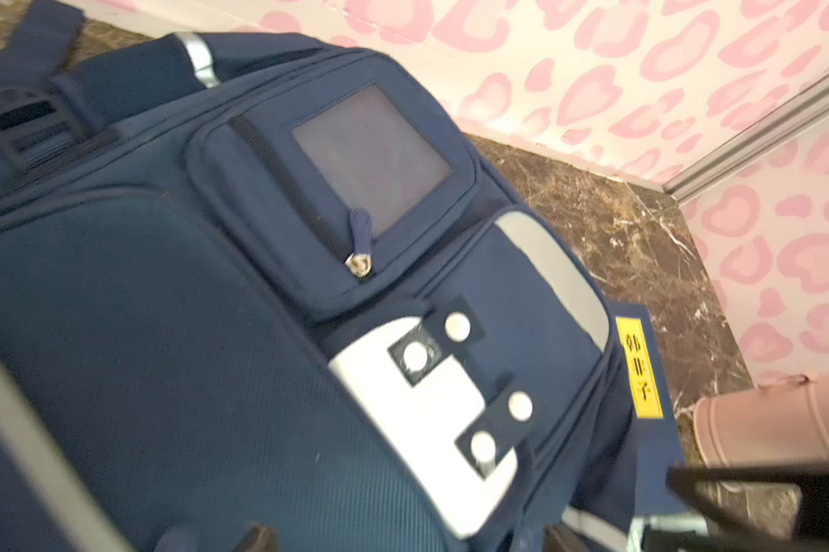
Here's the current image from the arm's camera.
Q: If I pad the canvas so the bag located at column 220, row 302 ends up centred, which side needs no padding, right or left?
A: right
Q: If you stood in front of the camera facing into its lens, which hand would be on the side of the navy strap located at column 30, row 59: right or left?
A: right
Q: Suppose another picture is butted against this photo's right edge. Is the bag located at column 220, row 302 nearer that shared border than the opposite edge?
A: no
